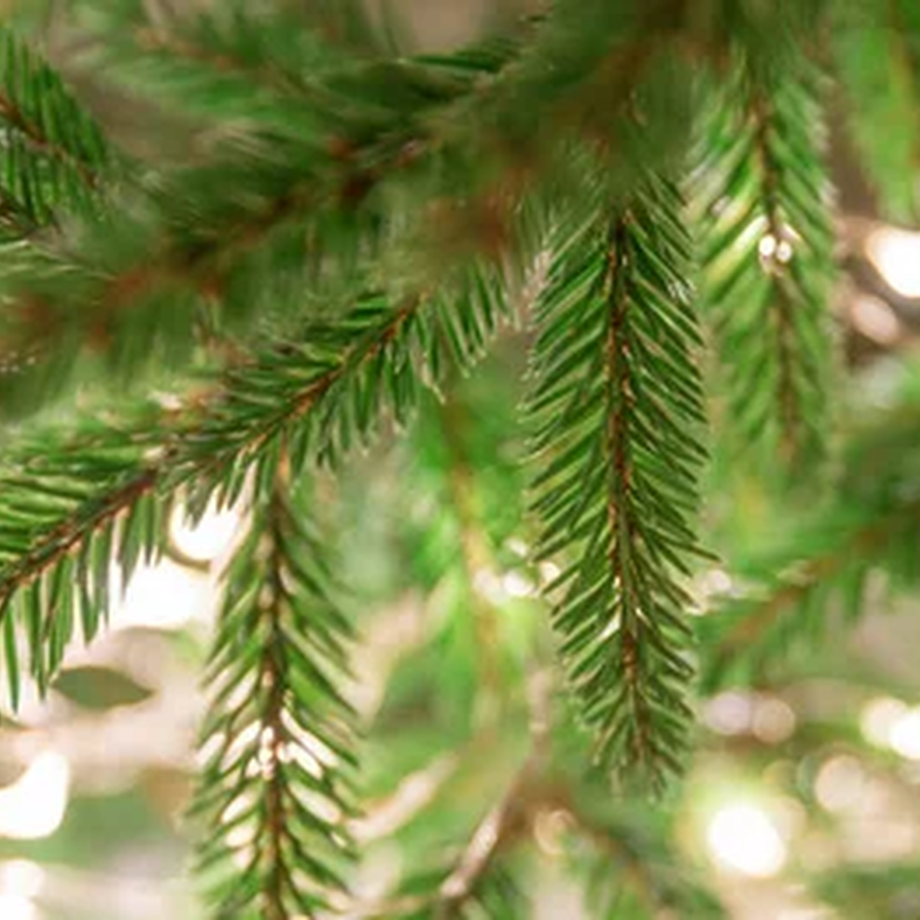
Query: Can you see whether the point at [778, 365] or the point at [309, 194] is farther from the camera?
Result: The point at [778, 365] is the farther one.
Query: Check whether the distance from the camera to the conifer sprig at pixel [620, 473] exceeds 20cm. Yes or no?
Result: Yes.
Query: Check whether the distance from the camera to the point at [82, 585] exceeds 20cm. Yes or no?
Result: Yes.
